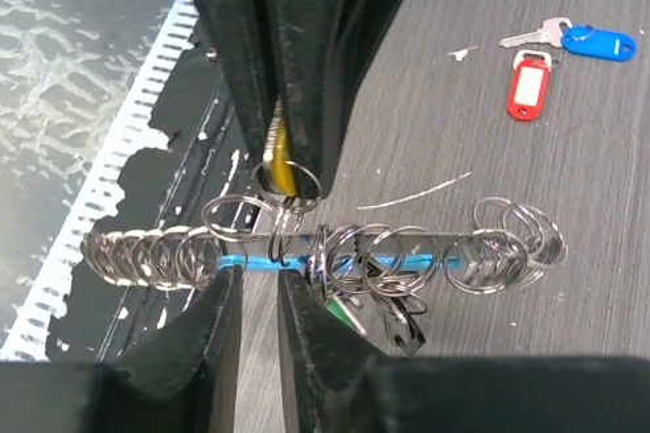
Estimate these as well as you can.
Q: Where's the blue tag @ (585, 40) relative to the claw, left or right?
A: Right
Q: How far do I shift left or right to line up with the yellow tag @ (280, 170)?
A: 0.5 cm to the right
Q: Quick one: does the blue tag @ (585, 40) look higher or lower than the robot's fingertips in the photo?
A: Higher
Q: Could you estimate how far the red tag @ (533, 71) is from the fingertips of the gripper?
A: Approximately 30.9 cm
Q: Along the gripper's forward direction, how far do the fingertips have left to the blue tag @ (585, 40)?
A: Approximately 25.1 cm
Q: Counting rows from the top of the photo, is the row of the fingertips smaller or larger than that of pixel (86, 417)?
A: Smaller
